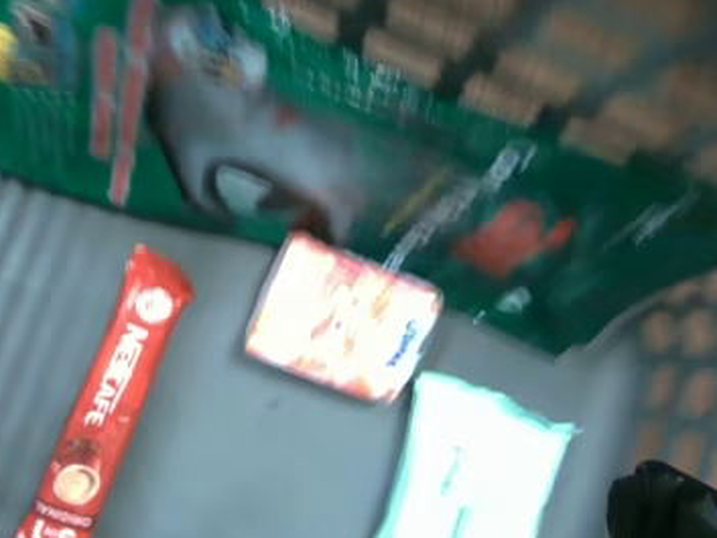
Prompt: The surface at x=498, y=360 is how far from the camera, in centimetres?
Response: 34 centimetres.

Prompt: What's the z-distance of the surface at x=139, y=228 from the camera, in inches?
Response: 12 inches.

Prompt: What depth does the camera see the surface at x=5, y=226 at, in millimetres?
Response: 280 millimetres.

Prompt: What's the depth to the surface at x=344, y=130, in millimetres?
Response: 230 millimetres.

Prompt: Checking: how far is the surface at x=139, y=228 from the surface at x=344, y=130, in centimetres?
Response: 12 centimetres.

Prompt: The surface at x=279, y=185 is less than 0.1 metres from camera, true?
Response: No.

